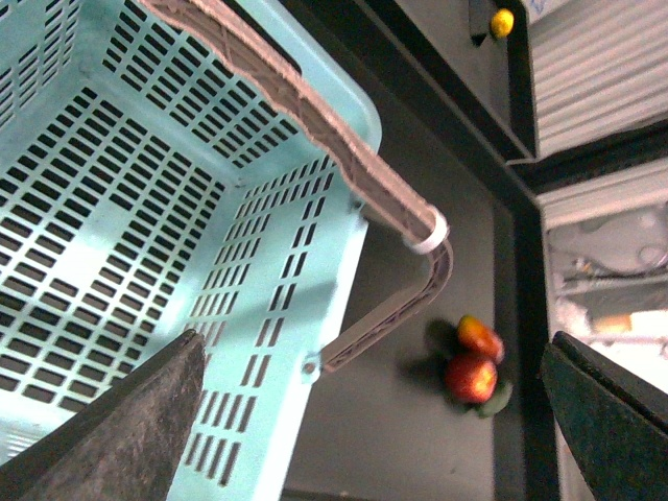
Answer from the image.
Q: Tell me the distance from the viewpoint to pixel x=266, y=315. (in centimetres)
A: 31.9 centimetres
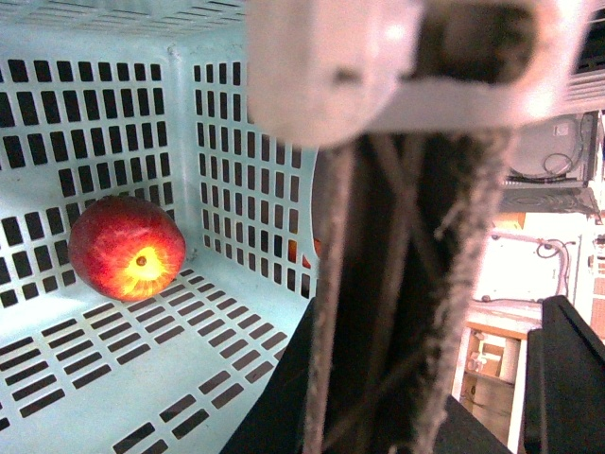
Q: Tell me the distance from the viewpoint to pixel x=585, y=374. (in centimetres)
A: 7.5 centimetres
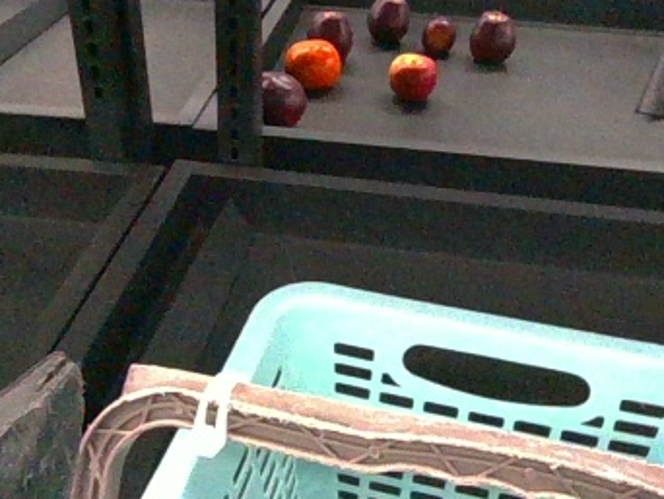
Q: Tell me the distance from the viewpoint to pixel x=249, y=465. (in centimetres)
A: 41.8 centimetres
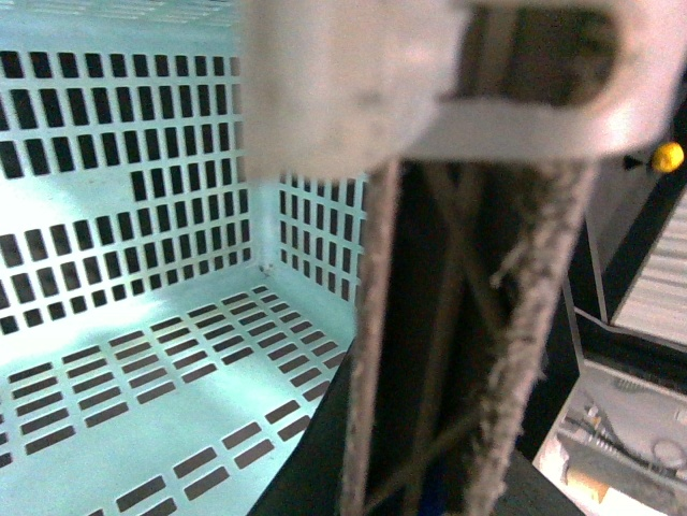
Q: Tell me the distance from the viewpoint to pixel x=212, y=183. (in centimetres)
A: 32.5 centimetres
